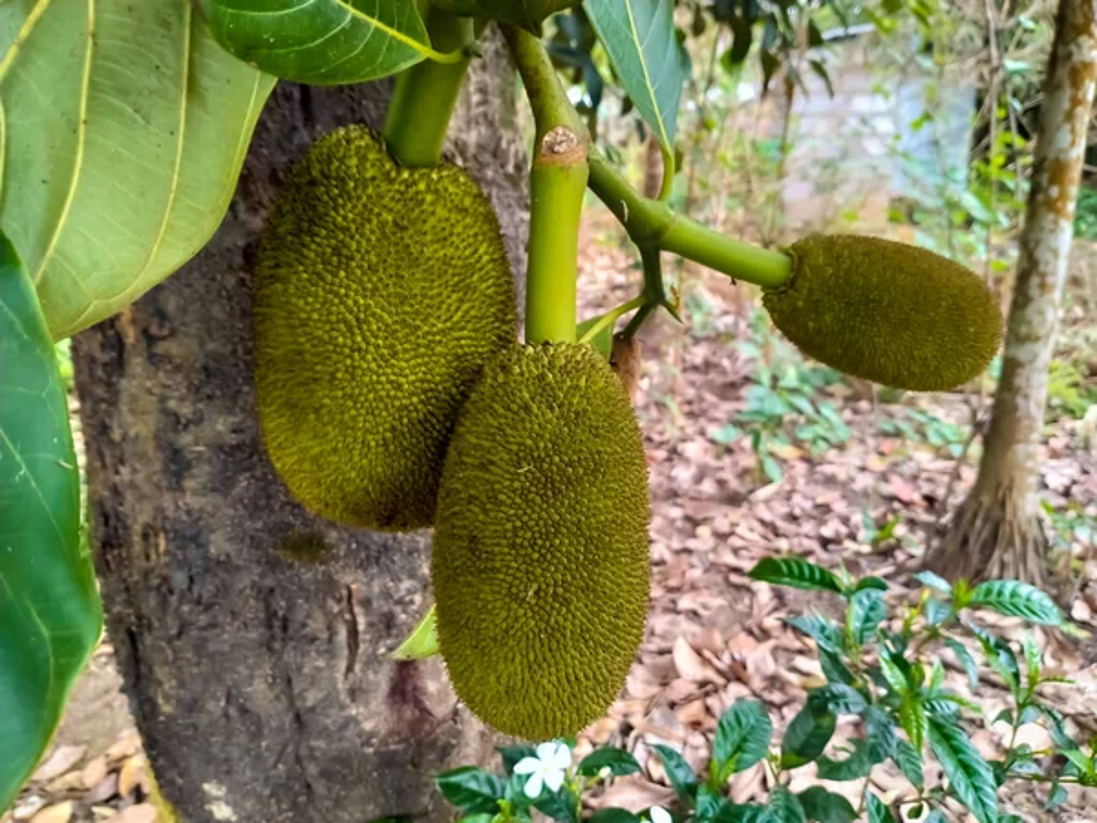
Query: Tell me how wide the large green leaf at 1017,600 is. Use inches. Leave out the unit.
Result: 1.3
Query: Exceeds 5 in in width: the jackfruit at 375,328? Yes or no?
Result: yes
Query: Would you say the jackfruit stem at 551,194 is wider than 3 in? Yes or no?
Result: no
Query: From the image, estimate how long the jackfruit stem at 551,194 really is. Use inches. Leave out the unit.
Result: 7.9
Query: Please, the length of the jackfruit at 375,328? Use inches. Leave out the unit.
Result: 10.1
